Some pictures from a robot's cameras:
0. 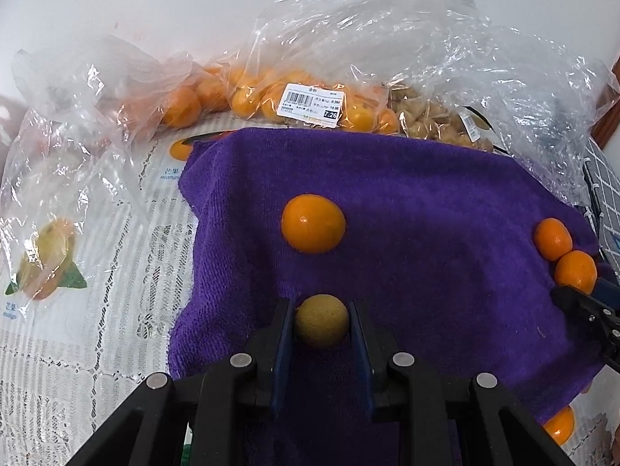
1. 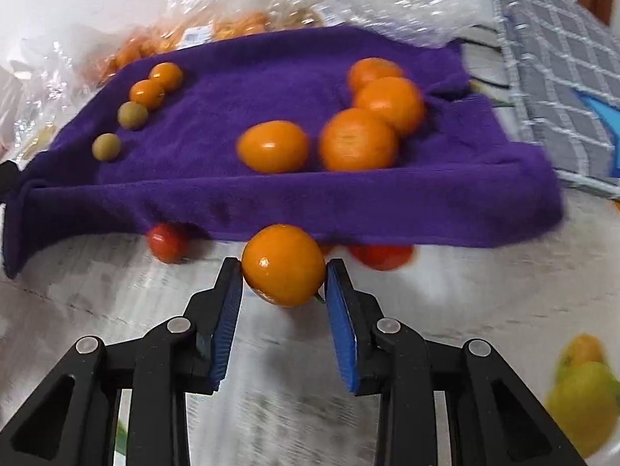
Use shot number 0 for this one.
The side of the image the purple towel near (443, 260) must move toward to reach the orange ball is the left.
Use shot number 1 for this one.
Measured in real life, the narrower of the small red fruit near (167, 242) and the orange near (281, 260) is the small red fruit.
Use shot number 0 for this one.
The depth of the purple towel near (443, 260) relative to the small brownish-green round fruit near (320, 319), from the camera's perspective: farther.
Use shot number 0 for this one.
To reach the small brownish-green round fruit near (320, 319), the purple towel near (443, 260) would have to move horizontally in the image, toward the left.
